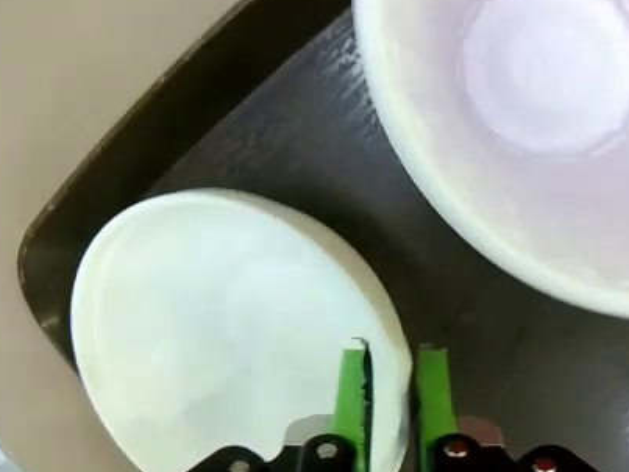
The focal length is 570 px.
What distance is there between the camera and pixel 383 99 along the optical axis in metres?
0.078

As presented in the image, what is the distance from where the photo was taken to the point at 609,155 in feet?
0.513

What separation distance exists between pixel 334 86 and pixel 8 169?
0.153 meters

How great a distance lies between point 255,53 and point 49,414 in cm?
20.6

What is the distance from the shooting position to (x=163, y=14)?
198 mm

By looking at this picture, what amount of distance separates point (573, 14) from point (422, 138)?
4.58 inches

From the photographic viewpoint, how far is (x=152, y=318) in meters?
0.180

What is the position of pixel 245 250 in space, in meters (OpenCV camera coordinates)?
(-0.021, 0.005, 0.172)

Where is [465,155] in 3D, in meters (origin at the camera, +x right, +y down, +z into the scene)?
(0.023, -0.012, 0.084)

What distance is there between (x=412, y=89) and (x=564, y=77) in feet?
0.355

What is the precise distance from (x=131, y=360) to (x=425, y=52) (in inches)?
5.59

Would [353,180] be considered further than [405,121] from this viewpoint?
Yes

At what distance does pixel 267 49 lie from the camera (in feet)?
0.593

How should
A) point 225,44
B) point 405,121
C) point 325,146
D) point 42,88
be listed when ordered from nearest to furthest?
point 405,121, point 225,44, point 325,146, point 42,88

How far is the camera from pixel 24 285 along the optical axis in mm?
204

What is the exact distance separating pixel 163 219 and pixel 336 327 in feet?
0.199

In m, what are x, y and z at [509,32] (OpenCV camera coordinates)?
(0.060, -0.064, 0.163)

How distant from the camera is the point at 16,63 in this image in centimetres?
21.7

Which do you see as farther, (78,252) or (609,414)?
(78,252)

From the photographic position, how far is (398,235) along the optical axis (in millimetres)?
193

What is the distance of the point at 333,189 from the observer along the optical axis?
7.67 inches

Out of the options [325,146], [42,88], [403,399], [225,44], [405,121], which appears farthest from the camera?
[42,88]

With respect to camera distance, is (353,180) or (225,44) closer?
(225,44)
